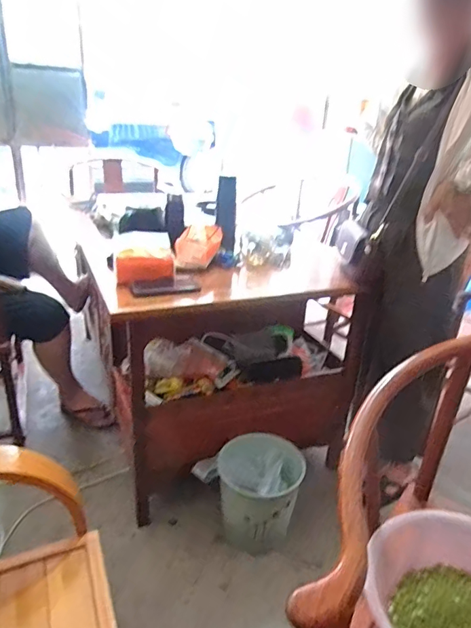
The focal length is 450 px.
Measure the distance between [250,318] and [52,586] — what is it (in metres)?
1.03

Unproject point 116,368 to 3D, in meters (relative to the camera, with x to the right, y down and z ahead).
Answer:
(-0.361, 0.166, 1.375)

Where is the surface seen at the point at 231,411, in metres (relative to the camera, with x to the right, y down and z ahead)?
(-0.011, 0.283, 1.308)

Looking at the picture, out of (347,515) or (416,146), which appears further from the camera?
(416,146)

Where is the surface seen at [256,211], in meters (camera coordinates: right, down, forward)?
(0.117, -0.563, 2.479)

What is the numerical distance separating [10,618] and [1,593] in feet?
0.17

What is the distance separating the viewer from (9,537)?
124.3 cm

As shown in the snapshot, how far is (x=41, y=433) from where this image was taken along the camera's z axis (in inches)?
63.18

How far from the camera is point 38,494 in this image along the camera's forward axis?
131.4 cm

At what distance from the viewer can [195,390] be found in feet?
4.16

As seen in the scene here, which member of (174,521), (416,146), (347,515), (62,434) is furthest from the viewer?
(62,434)

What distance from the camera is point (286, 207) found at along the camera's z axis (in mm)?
2638

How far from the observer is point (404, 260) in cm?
110.7

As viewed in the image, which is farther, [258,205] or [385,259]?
[258,205]

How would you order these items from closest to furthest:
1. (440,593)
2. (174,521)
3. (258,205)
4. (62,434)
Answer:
(440,593) → (174,521) → (62,434) → (258,205)

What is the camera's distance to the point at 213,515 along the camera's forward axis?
1.28 metres

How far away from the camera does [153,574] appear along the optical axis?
1.18 m

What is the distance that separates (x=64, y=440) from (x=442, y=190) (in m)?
1.39

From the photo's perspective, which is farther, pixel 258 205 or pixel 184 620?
pixel 258 205

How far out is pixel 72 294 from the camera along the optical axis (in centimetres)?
183.5

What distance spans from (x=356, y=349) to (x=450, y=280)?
332 mm

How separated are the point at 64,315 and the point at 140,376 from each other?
1.506 ft

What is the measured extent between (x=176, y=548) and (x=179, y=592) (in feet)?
0.37
